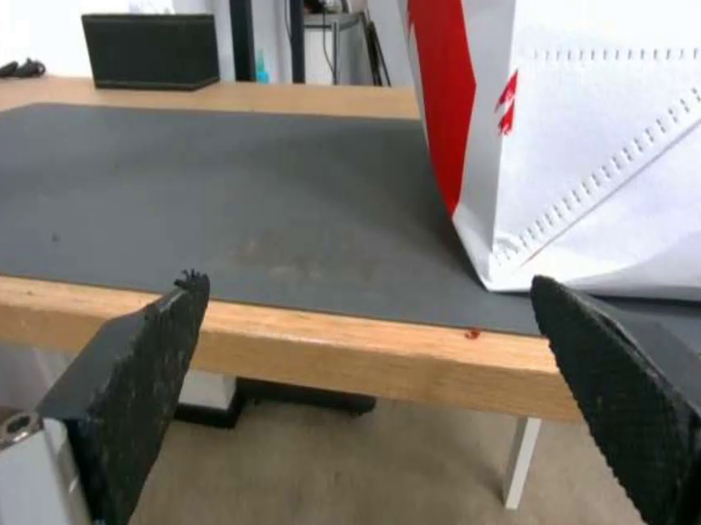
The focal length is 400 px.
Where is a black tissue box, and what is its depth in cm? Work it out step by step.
Position in the image: (142, 52)
Edges: (88, 52), (216, 52)
Span in the image = 216 - 88 = 128 px
Real span ≈ 23.1 cm
Depth = focal length · real span / span in the image = 400 · 23.1 / 128 = 72.2 cm
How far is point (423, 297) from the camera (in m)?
0.24
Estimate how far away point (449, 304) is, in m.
0.24
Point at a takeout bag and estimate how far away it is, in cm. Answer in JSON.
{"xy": [576, 111], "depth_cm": 22.0}
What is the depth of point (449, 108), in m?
0.26
